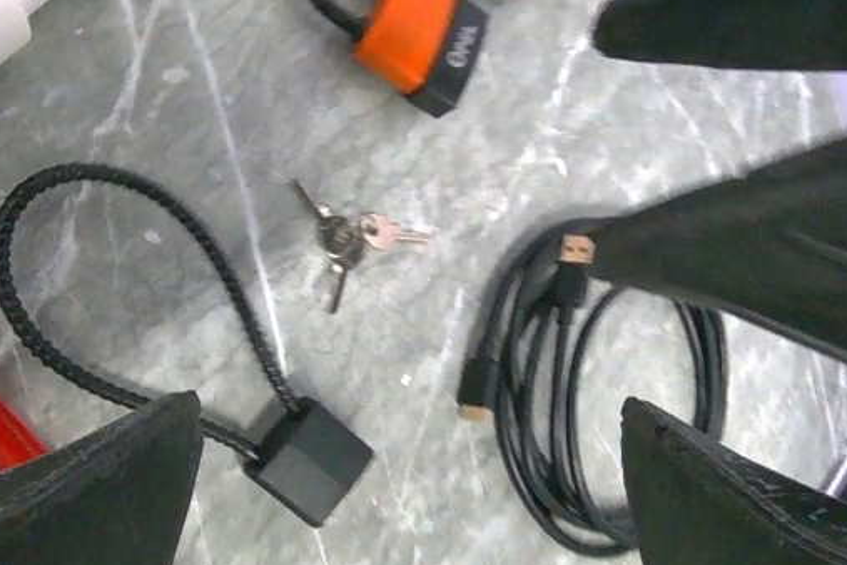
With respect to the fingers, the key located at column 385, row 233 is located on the left.
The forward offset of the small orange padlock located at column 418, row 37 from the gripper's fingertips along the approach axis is 172 mm.
